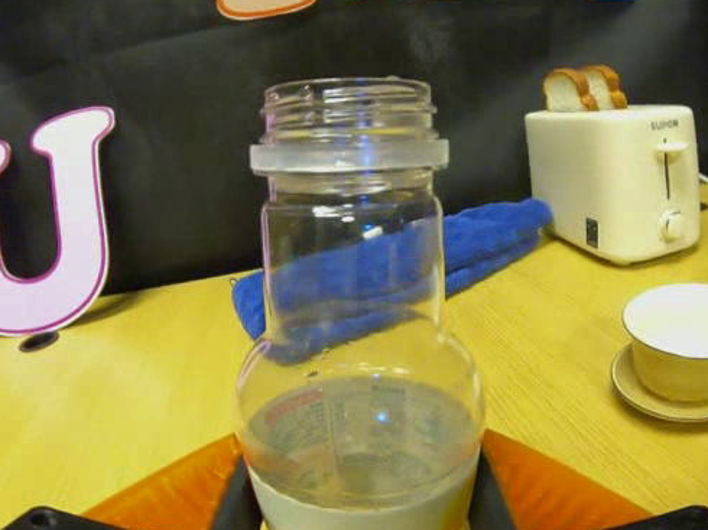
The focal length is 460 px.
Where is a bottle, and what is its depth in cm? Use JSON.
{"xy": [359, 394], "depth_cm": 8.9}
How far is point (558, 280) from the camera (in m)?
0.401
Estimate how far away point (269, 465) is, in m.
0.091
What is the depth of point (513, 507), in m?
0.086
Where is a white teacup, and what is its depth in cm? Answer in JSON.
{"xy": [698, 327], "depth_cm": 20.1}
